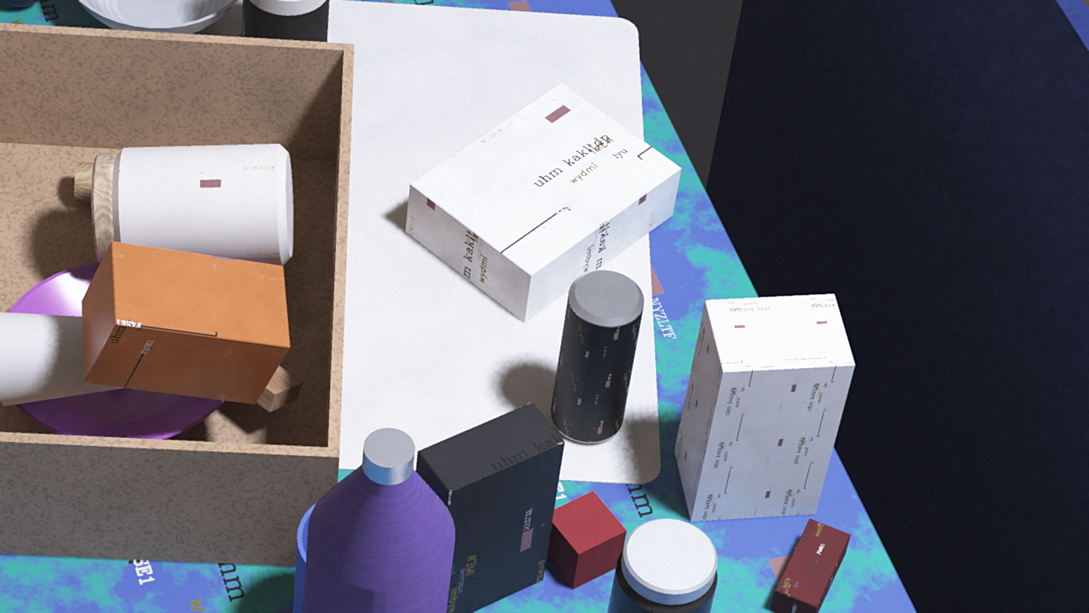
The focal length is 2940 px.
Please determine whether pixel (1004, 250) is closer to the camera than the jar @ (665, 570). Yes or no?
no
In terms of distance to the camera, which is greater: pixel (159, 130) or the box @ (184, 324)?
pixel (159, 130)
At what distance from the camera does the can @ (597, 355) appear (m)? Digits only.
2.04
Which is further into the scene, pixel (758, 464) or pixel (995, 407)?
pixel (995, 407)
Pixel (320, 304) to the box @ (184, 324), how far (m)? Digits only.
0.24
So how far away from us is pixel (26, 492) in this picture (m)? Digits only.
1.95
What distance separates pixel (320, 304) from the camera (m)? Digits only.
2.18
